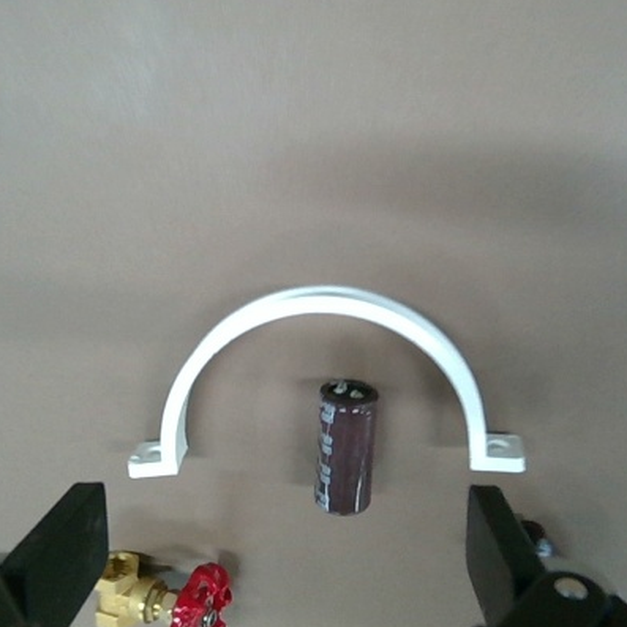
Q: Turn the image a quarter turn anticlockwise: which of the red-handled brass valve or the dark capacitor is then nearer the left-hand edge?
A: The dark capacitor
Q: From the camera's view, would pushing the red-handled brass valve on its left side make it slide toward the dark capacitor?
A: Yes
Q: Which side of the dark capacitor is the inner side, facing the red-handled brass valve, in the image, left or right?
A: Left
